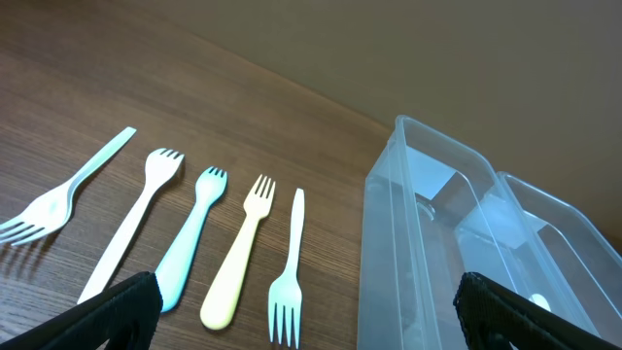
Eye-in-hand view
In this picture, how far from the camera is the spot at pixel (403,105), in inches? 22.8in
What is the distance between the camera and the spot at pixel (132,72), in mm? 393mm
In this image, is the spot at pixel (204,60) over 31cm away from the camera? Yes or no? Yes
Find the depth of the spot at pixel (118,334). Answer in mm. 77mm
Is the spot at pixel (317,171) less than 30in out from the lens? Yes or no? Yes
